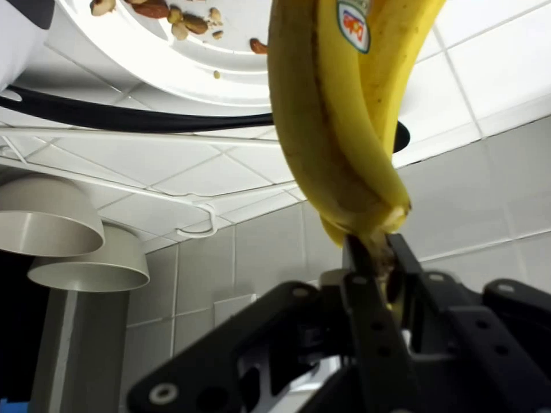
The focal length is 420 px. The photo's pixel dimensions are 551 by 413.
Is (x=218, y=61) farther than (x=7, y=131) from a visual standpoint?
No

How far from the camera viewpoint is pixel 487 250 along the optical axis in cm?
39.7

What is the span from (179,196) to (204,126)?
18.8 centimetres

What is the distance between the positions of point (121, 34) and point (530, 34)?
27.9 centimetres

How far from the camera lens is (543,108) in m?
0.376

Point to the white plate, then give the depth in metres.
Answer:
[193,81], 0.299 metres

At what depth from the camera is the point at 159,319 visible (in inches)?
24.80

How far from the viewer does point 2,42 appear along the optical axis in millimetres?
232

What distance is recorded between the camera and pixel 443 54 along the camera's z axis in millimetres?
311

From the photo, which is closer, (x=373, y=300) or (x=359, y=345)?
(x=359, y=345)

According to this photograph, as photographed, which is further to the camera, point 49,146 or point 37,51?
point 49,146

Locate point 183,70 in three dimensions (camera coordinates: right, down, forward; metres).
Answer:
(-0.062, -0.093, 0.292)

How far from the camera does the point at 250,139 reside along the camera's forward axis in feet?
1.307

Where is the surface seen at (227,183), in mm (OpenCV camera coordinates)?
(-54, -26, 479)

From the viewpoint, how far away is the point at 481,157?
0.418 meters

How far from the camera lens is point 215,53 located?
0.287 meters

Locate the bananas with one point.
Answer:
(326, 125)

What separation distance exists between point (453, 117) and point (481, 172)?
72 millimetres

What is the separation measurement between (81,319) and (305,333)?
702 mm
